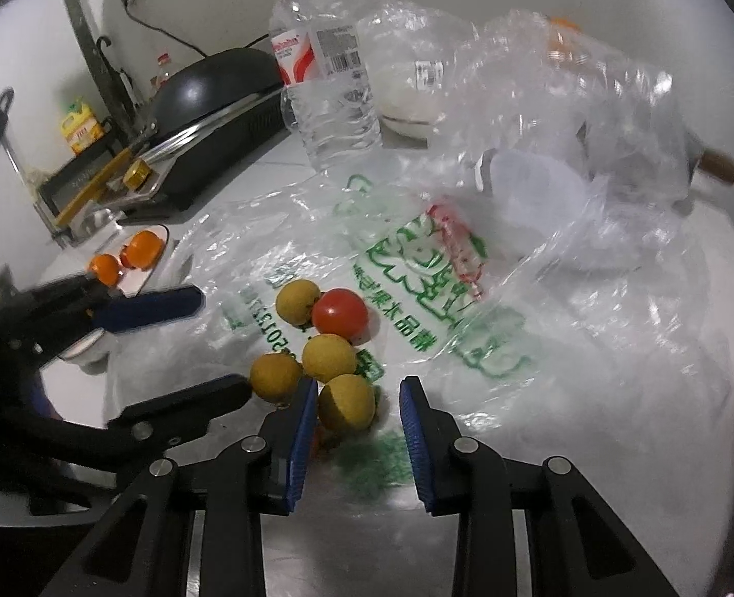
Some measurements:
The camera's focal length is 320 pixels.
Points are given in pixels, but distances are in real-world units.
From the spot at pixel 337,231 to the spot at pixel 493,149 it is 0.11 m.
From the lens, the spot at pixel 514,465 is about 0.07 m away.
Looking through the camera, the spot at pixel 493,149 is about 0.13 m away.
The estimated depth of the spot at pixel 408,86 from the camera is 0.27 m.
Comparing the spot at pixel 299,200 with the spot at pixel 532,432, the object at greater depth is the spot at pixel 299,200.
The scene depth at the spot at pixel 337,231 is 0.20 m.
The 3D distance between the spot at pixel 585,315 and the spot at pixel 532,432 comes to 0.07 m.
